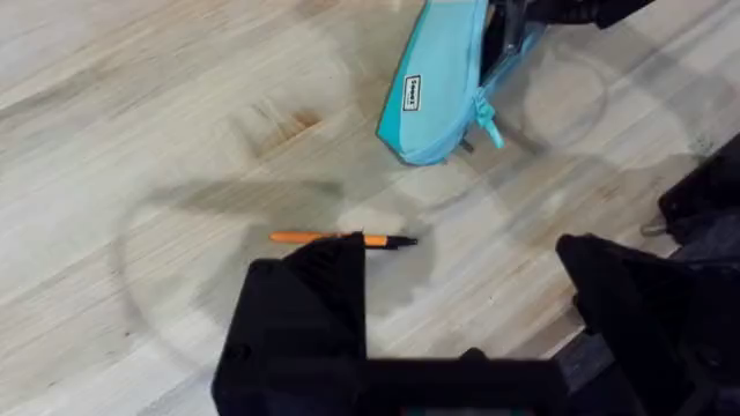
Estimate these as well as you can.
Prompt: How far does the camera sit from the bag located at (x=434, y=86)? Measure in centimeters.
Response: Approx. 37.7cm

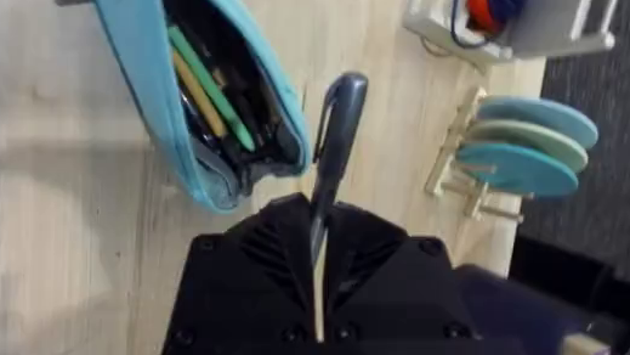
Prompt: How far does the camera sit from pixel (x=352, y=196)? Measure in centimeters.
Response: Approx. 44.9cm

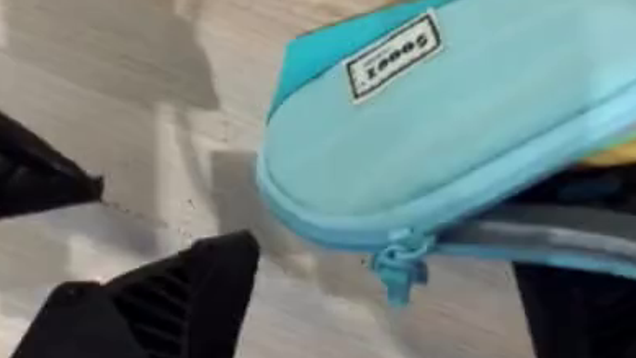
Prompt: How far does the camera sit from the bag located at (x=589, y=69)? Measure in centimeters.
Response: Approx. 14.5cm

